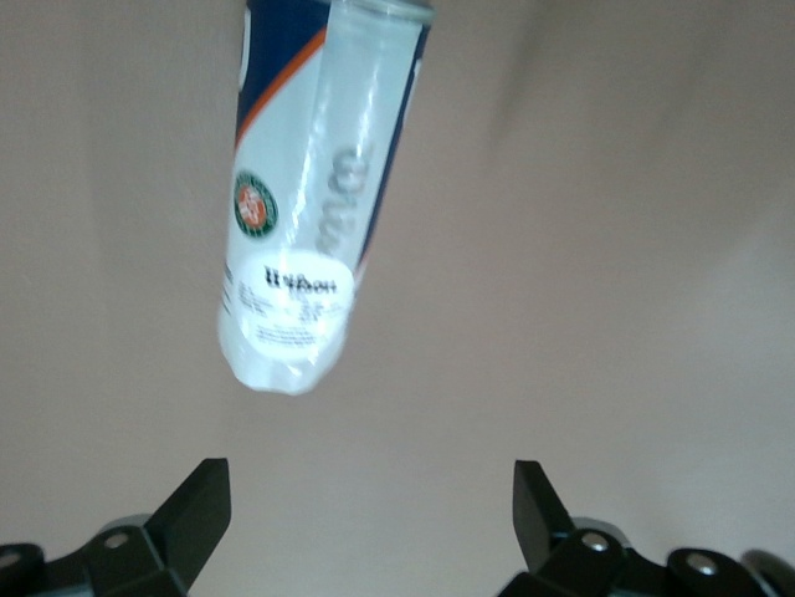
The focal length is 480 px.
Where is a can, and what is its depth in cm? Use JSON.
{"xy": [329, 69], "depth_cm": 17.4}
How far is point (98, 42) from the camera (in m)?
0.224
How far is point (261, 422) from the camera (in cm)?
39.6
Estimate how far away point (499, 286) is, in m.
0.336
